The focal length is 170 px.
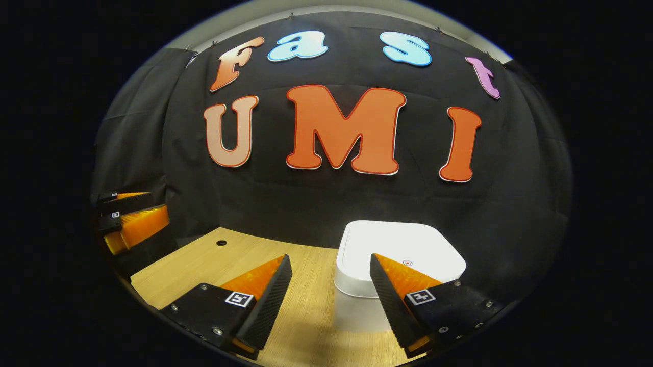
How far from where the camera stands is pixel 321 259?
0.548 m

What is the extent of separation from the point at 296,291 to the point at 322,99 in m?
0.651

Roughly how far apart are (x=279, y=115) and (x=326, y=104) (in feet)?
0.523

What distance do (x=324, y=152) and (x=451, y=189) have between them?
1.501 feet

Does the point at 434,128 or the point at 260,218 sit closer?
the point at 434,128

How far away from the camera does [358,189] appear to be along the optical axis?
518 millimetres

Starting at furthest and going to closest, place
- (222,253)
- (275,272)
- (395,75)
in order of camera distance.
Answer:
(222,253)
(395,75)
(275,272)

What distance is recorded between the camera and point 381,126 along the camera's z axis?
1.405ft

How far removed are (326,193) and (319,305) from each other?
39.7cm

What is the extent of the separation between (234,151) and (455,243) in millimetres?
1006

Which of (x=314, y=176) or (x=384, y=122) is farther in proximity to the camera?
(x=314, y=176)

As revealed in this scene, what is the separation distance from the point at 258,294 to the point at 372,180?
0.468 meters

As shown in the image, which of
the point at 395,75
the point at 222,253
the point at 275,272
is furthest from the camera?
the point at 222,253

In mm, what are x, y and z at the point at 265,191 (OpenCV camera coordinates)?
(-235, 15, 580)

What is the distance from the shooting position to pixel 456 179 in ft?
1.397

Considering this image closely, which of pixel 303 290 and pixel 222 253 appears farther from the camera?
pixel 222 253

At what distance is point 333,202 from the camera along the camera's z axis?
21.57 inches

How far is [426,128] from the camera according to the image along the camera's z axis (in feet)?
1.316

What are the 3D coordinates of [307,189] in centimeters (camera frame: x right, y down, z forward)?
(-6.7, 0.7, 54.8)

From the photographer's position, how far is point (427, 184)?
46.1 cm

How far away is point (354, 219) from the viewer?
556 mm

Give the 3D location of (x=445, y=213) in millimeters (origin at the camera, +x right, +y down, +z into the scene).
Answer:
(429, 105, 476)

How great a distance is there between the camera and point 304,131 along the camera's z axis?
1.562 feet
